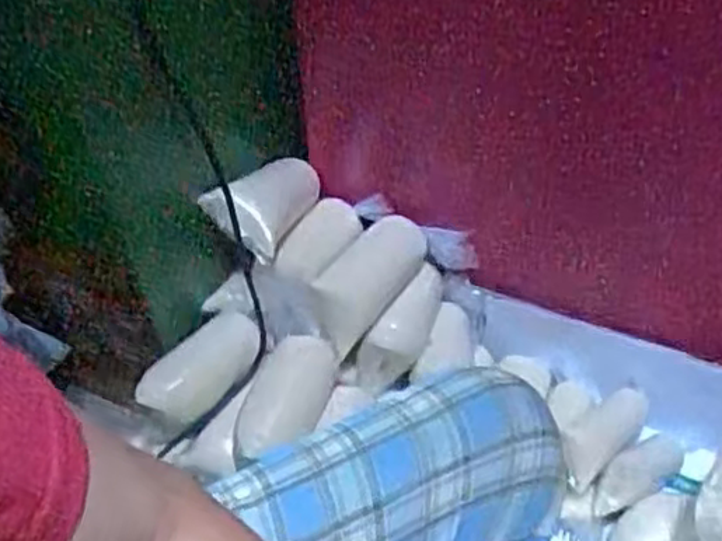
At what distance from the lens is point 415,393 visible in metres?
0.54

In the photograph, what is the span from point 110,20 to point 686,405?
26.58 inches

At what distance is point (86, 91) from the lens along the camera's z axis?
0.74 metres

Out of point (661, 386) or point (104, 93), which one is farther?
point (661, 386)

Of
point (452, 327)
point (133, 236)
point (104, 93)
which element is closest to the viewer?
point (104, 93)

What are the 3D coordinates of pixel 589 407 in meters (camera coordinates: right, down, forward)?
(0.231, 0.138, 0.883)

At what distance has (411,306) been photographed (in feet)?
2.81

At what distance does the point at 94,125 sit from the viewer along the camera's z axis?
2.531 ft

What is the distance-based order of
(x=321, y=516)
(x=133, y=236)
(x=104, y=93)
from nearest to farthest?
(x=321, y=516) → (x=104, y=93) → (x=133, y=236)

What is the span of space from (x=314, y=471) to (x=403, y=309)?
362mm

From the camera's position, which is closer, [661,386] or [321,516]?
[321,516]

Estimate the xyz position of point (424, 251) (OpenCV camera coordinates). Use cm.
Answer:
(6.3, -1.9, 87.3)

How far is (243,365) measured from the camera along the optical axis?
85.2 cm

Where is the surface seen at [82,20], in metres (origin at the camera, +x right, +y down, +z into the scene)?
(-0.220, -0.197, 0.679)

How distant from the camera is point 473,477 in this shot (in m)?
0.50

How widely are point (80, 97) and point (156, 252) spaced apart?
6.90 inches

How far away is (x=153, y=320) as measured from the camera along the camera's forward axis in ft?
2.82

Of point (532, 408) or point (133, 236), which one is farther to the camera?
point (133, 236)

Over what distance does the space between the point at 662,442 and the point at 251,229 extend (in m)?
0.50

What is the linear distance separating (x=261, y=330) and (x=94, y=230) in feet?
0.62

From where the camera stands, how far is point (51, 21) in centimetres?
68.4

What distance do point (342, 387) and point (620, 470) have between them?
0.28 metres

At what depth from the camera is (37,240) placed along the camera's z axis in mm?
827
